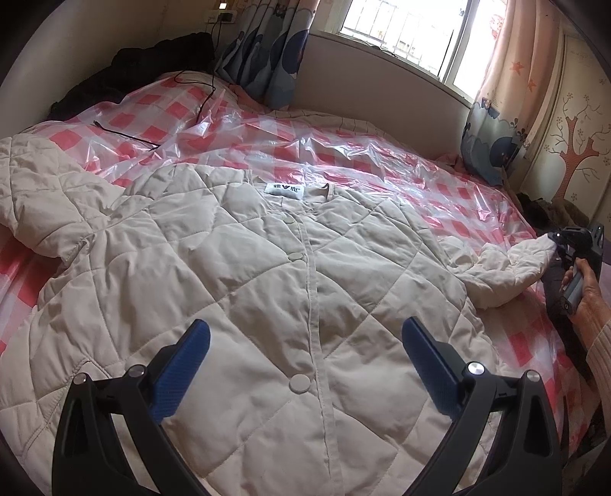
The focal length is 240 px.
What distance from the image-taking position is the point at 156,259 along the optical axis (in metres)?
0.186

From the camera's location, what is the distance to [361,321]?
20.6 centimetres

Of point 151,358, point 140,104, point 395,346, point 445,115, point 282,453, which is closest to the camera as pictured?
point 282,453

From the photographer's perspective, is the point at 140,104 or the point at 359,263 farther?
the point at 140,104

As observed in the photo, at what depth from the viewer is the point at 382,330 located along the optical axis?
205mm

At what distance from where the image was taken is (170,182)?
275 millimetres

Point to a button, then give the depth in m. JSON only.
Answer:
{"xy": [300, 384], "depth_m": 0.150}

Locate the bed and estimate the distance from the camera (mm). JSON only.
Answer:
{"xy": [438, 180], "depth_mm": 725}

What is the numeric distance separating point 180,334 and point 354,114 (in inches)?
42.62

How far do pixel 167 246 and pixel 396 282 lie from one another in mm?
244

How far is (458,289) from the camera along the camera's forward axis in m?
0.272

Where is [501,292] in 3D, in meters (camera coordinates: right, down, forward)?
(0.307, 0.059, 0.273)

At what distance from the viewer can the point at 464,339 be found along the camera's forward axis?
21.7cm

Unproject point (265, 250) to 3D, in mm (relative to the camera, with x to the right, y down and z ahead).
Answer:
(-41, -4, 233)

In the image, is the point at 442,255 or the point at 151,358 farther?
the point at 442,255

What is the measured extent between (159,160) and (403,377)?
0.538 meters

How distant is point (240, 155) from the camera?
49.4 centimetres

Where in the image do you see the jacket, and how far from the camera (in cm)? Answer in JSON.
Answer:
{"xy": [266, 297], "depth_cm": 19.5}

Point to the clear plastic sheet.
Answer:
[344,152]

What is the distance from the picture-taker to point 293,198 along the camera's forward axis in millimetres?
365

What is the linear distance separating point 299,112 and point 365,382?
0.943 m
